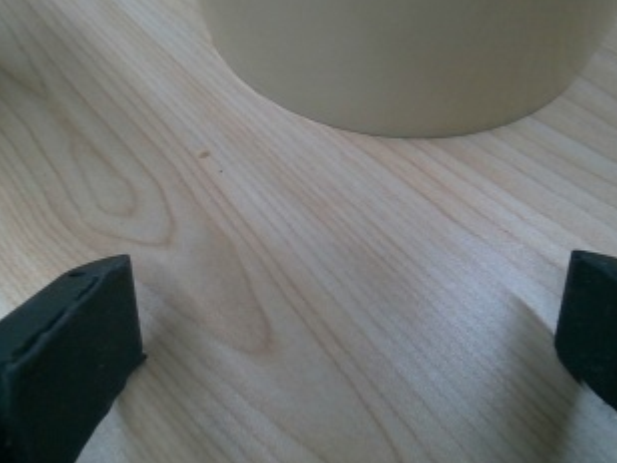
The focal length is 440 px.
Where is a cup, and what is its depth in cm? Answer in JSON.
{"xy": [385, 65], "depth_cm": 10.3}
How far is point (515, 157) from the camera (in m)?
0.119
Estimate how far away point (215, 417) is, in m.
0.089
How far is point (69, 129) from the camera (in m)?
0.124
